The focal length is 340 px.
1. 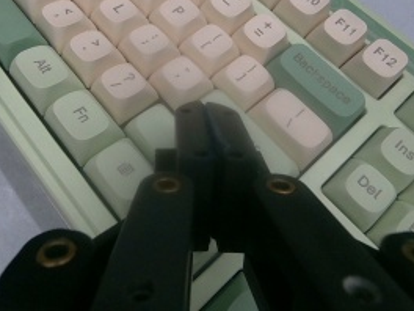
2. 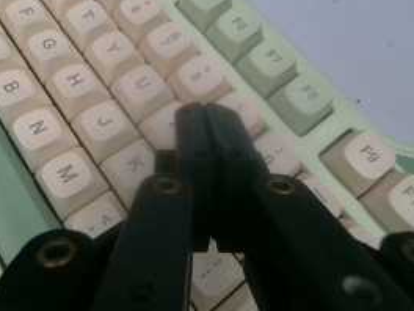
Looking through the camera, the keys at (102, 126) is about 11 cm away.
